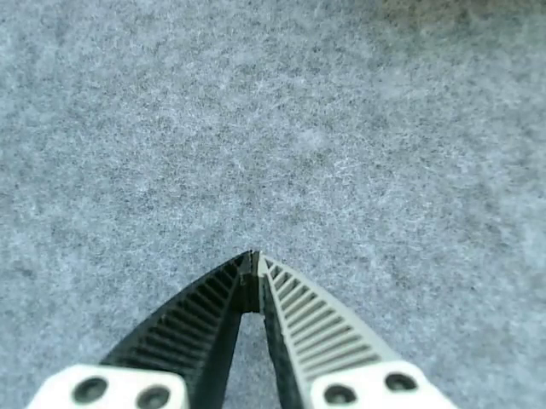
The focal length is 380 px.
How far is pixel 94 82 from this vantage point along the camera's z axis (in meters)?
0.15

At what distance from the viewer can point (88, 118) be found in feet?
0.48

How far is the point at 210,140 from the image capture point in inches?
5.51

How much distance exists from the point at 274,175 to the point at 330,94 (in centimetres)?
3.5

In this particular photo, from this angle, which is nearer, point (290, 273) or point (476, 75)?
point (290, 273)

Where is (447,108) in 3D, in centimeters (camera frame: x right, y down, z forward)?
(6.0, -3.2, 13.2)

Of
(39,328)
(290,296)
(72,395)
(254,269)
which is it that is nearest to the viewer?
(72,395)

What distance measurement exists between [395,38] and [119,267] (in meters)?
0.13

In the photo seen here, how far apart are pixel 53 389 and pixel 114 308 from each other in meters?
0.07

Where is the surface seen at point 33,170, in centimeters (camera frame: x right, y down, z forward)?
(-9.1, -1.3, 14.7)

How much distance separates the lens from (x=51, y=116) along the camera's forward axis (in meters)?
0.15

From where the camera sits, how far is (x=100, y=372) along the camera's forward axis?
2.88 inches

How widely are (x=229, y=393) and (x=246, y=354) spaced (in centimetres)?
1.4

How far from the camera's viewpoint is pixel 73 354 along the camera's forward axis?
14.1cm

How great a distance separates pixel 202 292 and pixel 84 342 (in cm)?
6.5

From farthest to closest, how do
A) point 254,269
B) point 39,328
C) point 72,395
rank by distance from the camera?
1. point 39,328
2. point 254,269
3. point 72,395

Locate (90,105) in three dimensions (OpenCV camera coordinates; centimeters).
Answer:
(-6.9, -3.7, 14.6)

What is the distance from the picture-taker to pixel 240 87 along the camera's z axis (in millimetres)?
140

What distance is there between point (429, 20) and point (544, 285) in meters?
0.10

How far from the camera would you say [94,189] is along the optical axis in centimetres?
14.4

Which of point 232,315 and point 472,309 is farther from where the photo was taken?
point 472,309

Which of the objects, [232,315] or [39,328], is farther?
[39,328]

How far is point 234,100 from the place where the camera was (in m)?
0.14
